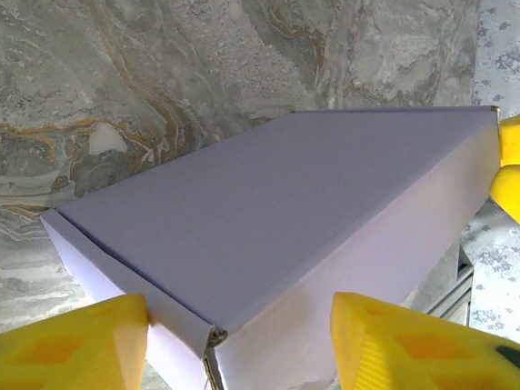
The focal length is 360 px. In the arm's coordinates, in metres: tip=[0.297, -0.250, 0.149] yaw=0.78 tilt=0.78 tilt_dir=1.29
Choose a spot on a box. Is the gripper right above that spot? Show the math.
Box: at (238, 237)
Going straight down, the gripper lands at: (238, 313)
Offset right in the image: about 0.018 m
Offset up in the image: about 0.014 m
Image right, in the arm's axes = (cos(yaw), sin(yaw)) = (cos(0.78), sin(0.78)) = (0.711, 0.703)
Image up, in the arm's axes = (-sin(yaw), cos(yaw)) = (-0.703, 0.711)
Move = offset right * image right + offset up * image up = 0.018 * (0.711, 0.703) + 0.014 * (-0.703, 0.711) = (0.003, 0.023) m
New position = tip + move = (0.297, -0.250) + (0.003, 0.023) = (0.300, -0.227) m
Distance to move = sqrt(0.003^2 + 0.023^2) = 0.023 m
Lined up (within 0.02 m)? 0.023 >= 0.02, so no
